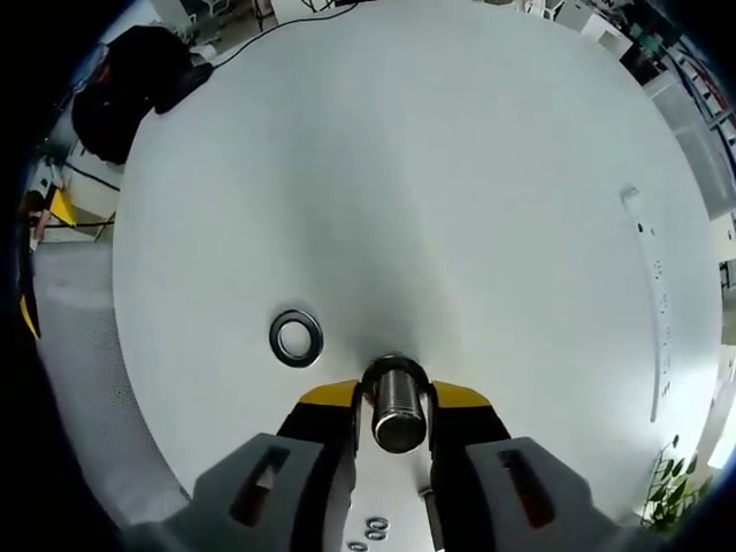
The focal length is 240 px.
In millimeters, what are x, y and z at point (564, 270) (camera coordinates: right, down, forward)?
(134, -6, 141)

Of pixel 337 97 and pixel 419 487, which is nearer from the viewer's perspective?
pixel 419 487

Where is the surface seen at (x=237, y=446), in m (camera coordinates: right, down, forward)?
(-0.112, 0.132, 0.134)

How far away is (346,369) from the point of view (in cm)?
13.9

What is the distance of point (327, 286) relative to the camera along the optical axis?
0.145 metres

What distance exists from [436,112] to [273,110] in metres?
0.141

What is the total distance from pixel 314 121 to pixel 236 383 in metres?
0.206

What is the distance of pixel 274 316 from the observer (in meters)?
0.144

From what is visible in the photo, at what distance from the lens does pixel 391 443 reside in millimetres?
70

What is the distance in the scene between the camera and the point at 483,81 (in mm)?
163

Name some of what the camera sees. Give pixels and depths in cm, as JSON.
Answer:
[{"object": "large bolt", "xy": [397, 418], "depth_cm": 7.1}]

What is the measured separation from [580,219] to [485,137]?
0.102 m

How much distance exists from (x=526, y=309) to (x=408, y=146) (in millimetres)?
138

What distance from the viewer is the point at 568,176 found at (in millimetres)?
150

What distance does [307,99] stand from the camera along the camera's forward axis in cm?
16.4

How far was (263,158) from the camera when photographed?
6.20 inches
